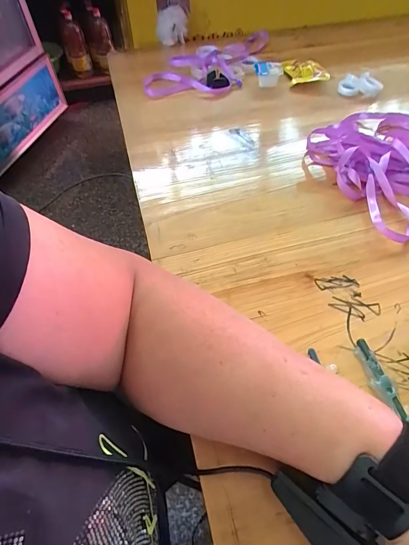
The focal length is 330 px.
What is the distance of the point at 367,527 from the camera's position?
187 millimetres

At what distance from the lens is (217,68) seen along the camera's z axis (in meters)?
0.547

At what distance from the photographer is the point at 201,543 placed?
77.9 cm

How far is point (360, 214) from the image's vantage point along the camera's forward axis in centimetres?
38.9

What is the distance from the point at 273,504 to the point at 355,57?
0.811m

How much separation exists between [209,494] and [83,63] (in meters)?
2.444

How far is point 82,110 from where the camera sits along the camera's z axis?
182.9cm

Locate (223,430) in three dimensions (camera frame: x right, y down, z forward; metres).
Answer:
(0.013, 0.103, 0.213)

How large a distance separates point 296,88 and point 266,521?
602 millimetres

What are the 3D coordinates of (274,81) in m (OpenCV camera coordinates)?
(0.118, -0.322, 0.555)

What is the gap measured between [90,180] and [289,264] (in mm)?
1486

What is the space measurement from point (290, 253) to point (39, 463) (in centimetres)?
28.6

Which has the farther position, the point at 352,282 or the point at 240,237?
the point at 240,237

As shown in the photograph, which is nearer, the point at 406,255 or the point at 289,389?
the point at 289,389

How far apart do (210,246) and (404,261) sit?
20.7 cm

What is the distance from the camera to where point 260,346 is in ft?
0.708

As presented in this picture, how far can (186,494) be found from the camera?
32.61 inches

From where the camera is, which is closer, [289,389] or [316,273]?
[289,389]

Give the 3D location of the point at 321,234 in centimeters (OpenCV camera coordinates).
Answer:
(13.3, -4.3, 37.3)

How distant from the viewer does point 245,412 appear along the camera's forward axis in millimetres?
200

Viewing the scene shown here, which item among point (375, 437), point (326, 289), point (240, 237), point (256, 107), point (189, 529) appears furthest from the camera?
point (189, 529)

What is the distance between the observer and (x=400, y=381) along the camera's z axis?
0.907 feet

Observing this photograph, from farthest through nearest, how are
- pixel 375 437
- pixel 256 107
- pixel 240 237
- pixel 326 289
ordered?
pixel 256 107, pixel 240 237, pixel 326 289, pixel 375 437
